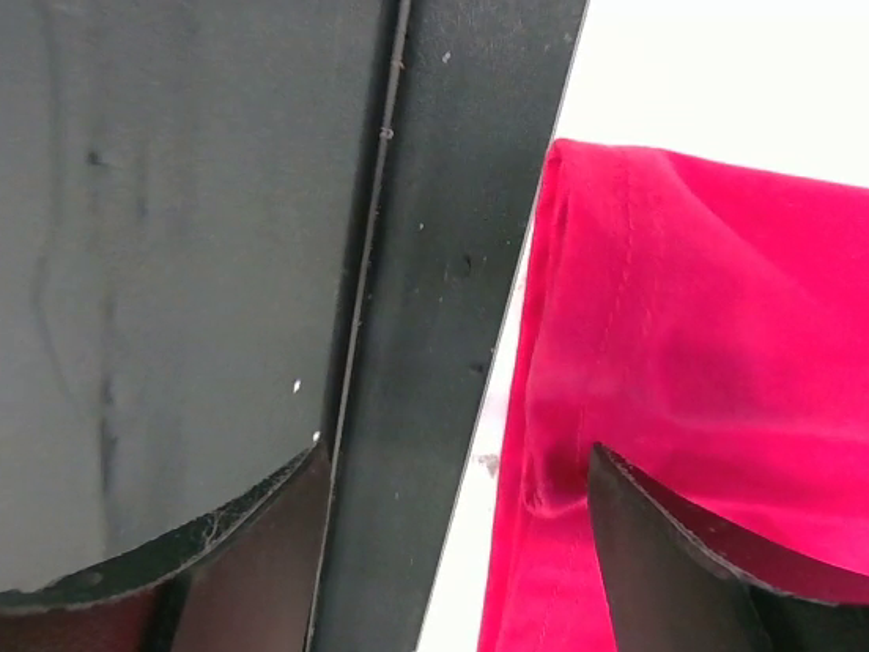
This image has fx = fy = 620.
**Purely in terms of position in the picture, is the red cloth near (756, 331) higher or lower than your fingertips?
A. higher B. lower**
A. higher

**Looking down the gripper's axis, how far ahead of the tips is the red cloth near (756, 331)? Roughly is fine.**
15 millimetres

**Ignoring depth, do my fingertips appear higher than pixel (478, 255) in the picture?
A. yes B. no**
B. no

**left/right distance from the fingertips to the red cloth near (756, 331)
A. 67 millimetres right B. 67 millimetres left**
A. 67 millimetres right

